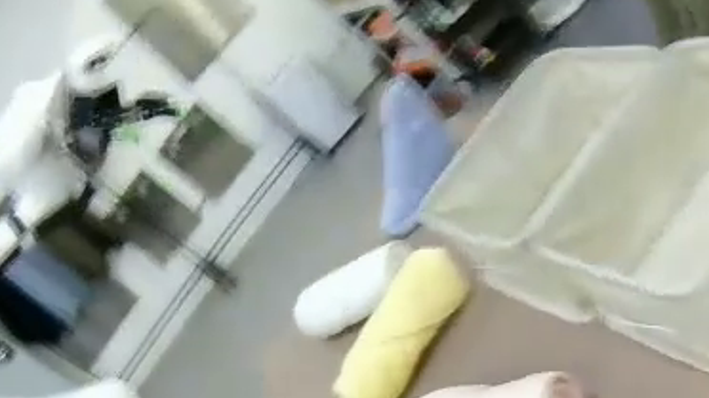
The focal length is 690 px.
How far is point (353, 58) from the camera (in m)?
4.511
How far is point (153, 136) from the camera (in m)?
4.065
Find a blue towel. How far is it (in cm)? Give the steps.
Position in the image: (418, 149)
Endpoints: (418, 84), (418, 214)
Size in the image = 214 - 84 = 130 px
Actual size ≈ 20.6 cm
Depth = focal length * actual size / size in the image = 690 * 20.6 / 130 = 109.3 cm
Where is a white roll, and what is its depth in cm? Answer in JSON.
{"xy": [345, 296], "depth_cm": 101.2}
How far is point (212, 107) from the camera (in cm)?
418.6
